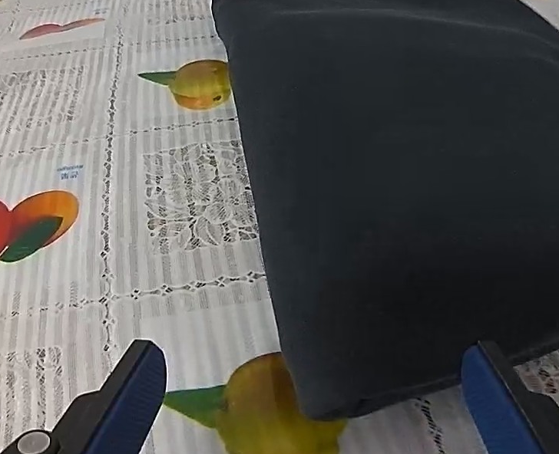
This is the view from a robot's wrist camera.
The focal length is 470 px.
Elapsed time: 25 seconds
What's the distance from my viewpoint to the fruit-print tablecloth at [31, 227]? Around 24.1 cm.
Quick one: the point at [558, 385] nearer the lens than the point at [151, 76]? yes
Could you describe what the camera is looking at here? A dark, smooth piece of fabric, possibly folded, lies on a pale tablecloth printed with fruit and lace-like designs. Two dark gripper fingers with bluish inner faces reach in from the bottom corners of the view.
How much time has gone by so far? 25 seconds
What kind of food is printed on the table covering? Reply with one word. Fruit
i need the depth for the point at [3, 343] Depth: 19.5 cm.
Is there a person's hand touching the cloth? No, no hand is visible.
